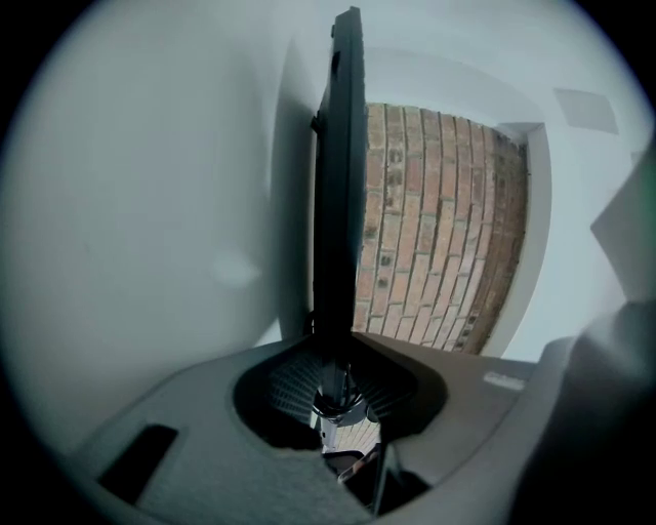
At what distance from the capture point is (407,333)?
1.901ft

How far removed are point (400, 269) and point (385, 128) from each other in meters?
0.48

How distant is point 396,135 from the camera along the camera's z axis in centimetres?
39.5

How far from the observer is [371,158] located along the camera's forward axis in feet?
1.41

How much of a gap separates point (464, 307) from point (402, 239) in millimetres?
410

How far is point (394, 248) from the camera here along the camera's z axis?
49.7 cm

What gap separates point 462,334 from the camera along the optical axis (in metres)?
0.54

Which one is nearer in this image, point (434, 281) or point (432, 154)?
point (432, 154)

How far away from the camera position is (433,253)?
0.48 meters

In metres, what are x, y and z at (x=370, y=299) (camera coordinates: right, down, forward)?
(0.149, 0.143, 0.561)

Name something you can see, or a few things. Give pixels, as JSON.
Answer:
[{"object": "keyboard", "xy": [337, 185]}]

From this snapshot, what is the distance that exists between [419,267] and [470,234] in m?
0.23

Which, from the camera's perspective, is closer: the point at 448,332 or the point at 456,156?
the point at 456,156

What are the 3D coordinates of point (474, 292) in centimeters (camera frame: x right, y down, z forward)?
(57.6, 12.4, 48.5)

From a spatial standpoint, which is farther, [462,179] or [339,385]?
[462,179]

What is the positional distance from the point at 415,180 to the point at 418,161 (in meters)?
0.07

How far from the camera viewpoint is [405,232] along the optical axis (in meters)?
0.48

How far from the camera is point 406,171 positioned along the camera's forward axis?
0.42m
